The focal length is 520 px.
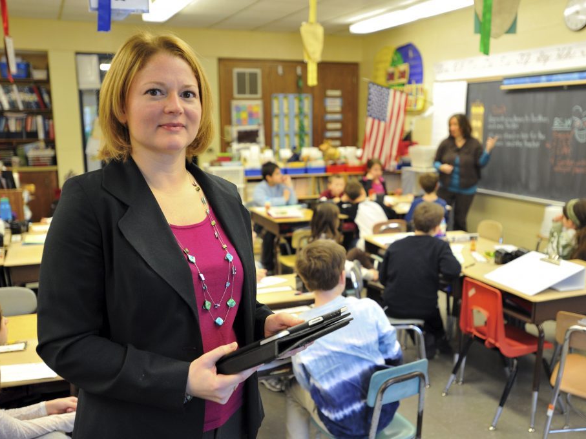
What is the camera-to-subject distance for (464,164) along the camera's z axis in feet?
20.9

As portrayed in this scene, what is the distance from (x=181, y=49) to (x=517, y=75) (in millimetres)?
5888

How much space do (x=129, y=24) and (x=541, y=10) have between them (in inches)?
228

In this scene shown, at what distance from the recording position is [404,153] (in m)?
7.79

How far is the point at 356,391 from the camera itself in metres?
2.12

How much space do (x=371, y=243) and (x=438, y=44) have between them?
423cm

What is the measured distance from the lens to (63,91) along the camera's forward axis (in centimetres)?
797

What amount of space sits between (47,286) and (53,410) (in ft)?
4.25

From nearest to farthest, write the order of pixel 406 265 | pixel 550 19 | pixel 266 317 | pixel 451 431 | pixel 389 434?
pixel 266 317 < pixel 389 434 < pixel 451 431 < pixel 406 265 < pixel 550 19

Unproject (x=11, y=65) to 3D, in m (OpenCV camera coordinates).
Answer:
(-2.65, -1.45, 4.97)

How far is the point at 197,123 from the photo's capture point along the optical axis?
1.04m

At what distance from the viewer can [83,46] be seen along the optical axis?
7.96m

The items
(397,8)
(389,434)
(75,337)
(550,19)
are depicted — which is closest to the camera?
(75,337)

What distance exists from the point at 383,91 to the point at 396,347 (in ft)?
17.9

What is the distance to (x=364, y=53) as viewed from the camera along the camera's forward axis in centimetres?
944

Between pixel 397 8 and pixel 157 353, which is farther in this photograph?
pixel 397 8

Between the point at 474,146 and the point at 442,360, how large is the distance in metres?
3.40

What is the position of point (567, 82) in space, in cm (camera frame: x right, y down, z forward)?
(284, -142, 539)

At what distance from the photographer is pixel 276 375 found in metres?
2.44

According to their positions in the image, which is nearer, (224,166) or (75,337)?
(75,337)

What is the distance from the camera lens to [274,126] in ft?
29.8

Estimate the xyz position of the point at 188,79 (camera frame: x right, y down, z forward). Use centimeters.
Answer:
(-20, -27, 102)

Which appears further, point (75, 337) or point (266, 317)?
point (266, 317)
